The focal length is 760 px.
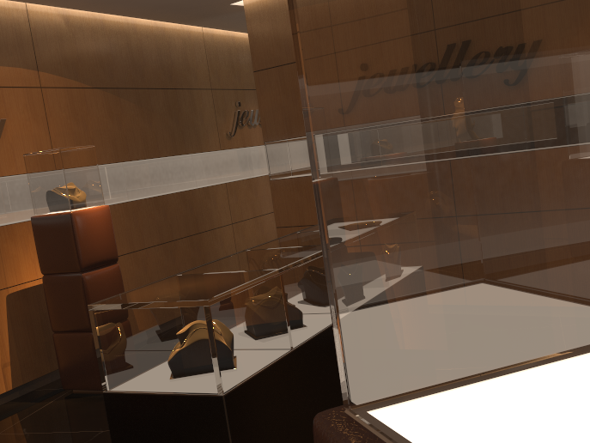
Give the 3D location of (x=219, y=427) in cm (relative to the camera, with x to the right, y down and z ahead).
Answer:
(-29, 80, 291)

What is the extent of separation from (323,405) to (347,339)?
308 cm

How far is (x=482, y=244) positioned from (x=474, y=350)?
2.6 inches

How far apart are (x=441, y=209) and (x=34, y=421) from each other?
5838 millimetres

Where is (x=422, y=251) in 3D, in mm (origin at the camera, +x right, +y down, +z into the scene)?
(80, 19, 480)

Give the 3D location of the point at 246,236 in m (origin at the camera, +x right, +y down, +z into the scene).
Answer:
(-0.62, 0.20, 9.79)

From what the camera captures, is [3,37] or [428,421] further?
[3,37]

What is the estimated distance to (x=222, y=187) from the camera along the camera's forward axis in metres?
9.39

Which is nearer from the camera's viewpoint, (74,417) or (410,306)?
(410,306)

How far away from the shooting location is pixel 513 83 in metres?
0.36

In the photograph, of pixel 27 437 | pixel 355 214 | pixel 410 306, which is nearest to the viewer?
pixel 410 306

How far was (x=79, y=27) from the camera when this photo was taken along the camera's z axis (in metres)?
7.41

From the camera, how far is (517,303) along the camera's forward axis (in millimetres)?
388

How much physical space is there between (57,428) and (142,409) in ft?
8.85

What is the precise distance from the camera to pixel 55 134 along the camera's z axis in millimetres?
7012

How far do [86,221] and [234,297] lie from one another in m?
3.41

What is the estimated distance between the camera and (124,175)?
7.80 meters

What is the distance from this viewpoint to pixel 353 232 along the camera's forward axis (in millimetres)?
581

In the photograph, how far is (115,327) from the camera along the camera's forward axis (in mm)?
3085

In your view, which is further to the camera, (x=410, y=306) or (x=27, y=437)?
(x=27, y=437)

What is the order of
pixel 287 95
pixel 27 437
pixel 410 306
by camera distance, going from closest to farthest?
pixel 410 306 → pixel 27 437 → pixel 287 95

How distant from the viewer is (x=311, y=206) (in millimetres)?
7911

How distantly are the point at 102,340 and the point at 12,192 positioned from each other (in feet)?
12.5
